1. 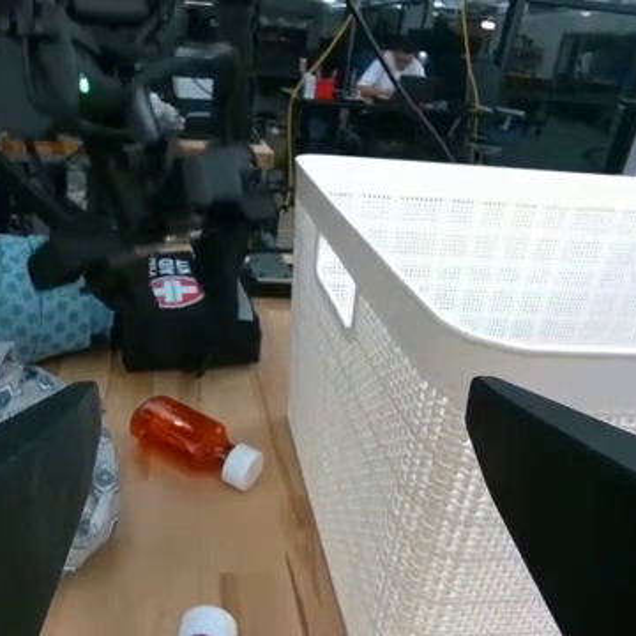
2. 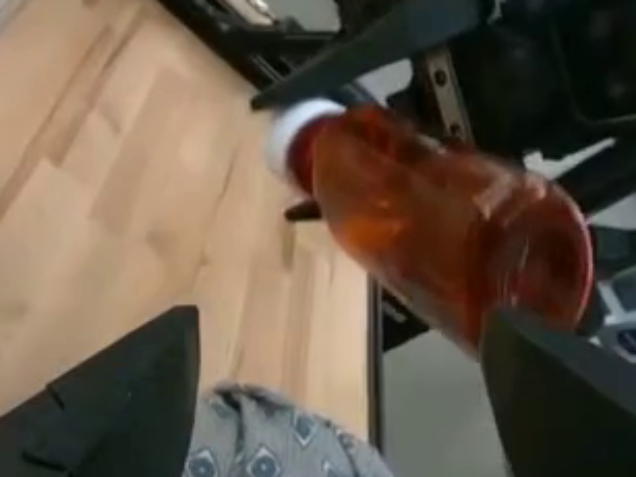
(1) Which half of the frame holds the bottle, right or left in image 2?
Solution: Right.
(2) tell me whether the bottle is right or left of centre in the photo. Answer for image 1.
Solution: Left.
